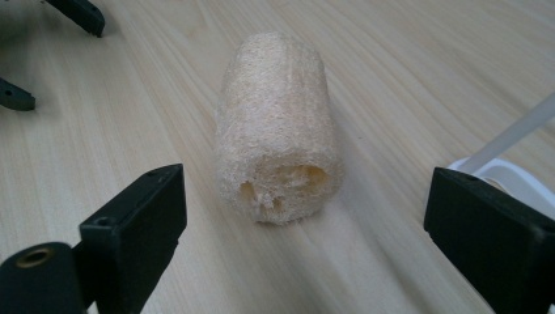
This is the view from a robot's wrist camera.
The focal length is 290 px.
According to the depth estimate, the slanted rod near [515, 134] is 0.124 m from the camera.
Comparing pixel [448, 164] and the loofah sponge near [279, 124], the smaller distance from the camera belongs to the loofah sponge near [279, 124].
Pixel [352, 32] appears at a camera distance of 0.244 m.
